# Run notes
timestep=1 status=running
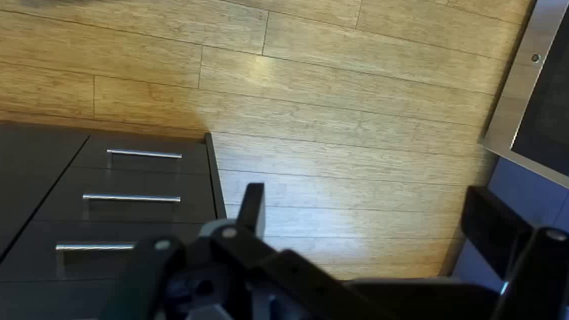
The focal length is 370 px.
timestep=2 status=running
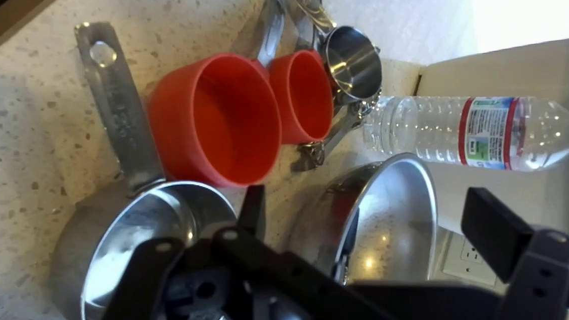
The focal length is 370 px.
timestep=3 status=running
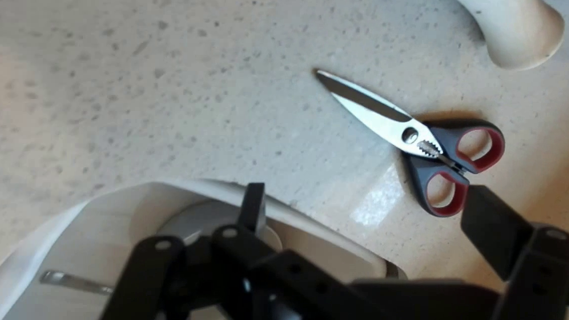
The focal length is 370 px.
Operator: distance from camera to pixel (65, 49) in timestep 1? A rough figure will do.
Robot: about 1.1 m
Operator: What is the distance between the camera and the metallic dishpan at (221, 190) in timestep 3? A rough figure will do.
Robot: about 0.2 m
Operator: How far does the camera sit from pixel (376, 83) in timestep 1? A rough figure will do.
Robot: about 1.4 m
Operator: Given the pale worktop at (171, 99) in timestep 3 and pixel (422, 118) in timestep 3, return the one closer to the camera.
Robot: the pale worktop at (171, 99) in timestep 3
